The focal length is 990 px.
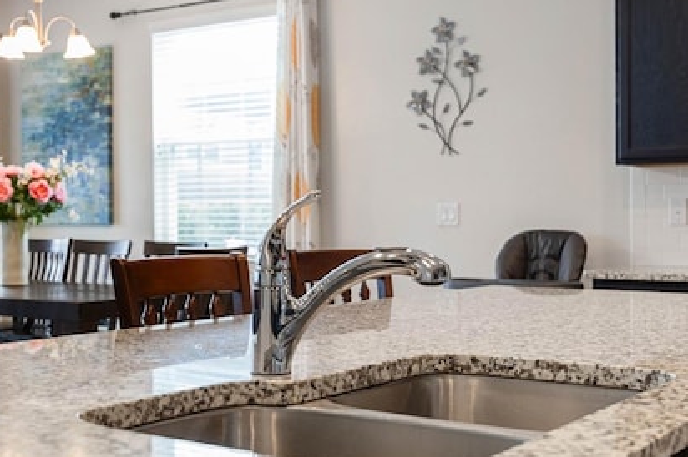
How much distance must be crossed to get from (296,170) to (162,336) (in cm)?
393

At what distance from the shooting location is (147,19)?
6373 mm

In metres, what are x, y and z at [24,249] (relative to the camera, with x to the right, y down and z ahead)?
(-1.47, 0.10, 4.49)

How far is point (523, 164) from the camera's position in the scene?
500cm

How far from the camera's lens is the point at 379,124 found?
17.9 feet

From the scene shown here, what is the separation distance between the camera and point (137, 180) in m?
6.48

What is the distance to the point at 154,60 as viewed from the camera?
6365 millimetres

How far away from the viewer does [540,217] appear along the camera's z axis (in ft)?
16.3

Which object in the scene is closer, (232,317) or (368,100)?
(232,317)

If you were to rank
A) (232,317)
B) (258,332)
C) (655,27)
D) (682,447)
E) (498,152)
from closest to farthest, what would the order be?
(682,447) < (258,332) < (232,317) < (655,27) < (498,152)

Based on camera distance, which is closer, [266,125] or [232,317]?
[232,317]

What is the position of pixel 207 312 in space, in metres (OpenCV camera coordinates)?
(-0.31, 0.19, 2.28)

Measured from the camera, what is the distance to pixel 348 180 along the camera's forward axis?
5.59 metres

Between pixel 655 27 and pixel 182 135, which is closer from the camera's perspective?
pixel 655 27

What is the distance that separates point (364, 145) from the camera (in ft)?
18.1

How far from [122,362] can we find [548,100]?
12.7ft

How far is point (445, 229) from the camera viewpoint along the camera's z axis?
207 inches

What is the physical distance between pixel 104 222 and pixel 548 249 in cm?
318

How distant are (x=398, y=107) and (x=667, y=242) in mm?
1593

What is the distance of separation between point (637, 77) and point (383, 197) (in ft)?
5.47

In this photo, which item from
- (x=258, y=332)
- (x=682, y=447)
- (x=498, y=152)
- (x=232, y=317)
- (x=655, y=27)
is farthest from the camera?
(x=498, y=152)

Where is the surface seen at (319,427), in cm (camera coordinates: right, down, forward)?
(-3, 24, 120)

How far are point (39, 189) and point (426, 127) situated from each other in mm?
2056
